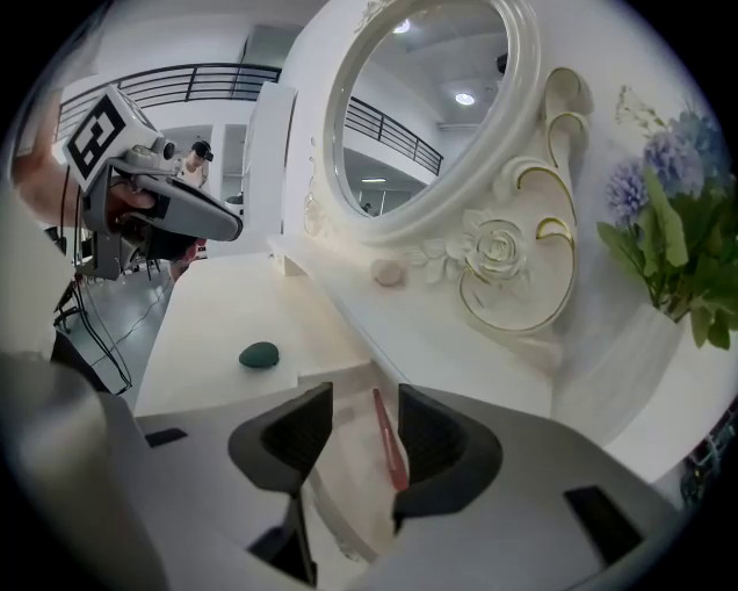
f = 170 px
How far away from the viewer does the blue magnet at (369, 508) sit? No blue magnet in view, so I can't say.
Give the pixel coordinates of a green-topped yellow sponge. I don't see any green-topped yellow sponge in this image.
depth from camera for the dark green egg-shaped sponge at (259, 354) About 20.9 centimeters
